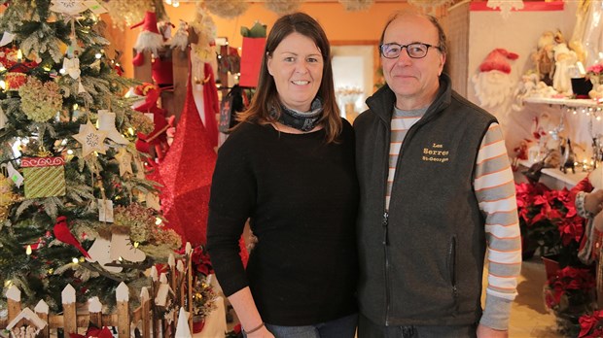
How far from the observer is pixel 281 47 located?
168 cm

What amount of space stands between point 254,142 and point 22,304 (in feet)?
3.84

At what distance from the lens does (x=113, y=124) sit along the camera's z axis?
2289mm

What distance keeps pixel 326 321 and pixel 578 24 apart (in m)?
4.15

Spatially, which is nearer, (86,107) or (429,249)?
(429,249)

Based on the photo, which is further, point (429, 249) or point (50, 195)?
point (50, 195)

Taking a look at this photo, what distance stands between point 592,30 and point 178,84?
3.13 m

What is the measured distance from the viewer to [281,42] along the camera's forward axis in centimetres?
168

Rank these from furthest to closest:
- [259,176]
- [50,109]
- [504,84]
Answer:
[504,84] > [50,109] > [259,176]

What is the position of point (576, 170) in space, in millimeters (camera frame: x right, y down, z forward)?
(2088, 11, 4613)

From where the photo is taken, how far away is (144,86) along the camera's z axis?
4199mm

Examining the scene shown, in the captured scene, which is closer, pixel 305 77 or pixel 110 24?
pixel 305 77

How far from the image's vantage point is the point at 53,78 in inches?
88.8

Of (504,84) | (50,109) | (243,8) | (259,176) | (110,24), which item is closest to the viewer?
(259,176)

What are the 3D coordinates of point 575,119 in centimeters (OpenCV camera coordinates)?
(222, -40, 493)

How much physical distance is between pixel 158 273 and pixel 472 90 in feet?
12.7

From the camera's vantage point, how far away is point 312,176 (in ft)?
5.40

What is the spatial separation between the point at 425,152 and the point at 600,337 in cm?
158

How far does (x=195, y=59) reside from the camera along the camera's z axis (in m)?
4.15

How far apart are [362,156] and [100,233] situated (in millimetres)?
1098

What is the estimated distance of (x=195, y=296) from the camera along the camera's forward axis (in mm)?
2934

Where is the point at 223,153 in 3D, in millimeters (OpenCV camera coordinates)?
(-210, -41, 1631)

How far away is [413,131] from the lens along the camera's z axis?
1.65 metres
